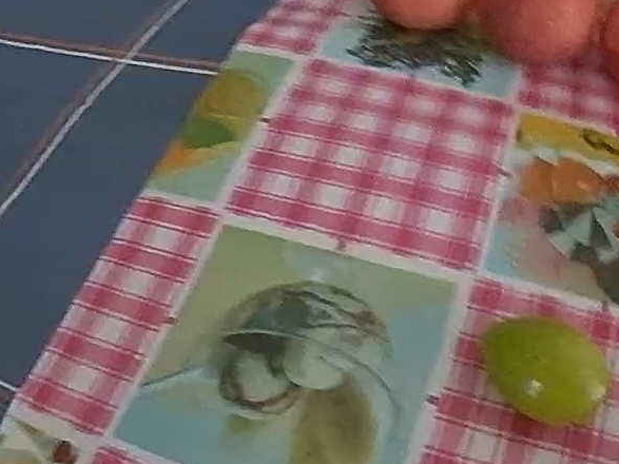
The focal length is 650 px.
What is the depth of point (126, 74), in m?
0.383
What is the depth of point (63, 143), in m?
0.354
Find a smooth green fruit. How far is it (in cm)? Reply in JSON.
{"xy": [545, 365], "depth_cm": 22.4}
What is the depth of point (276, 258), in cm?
29.7
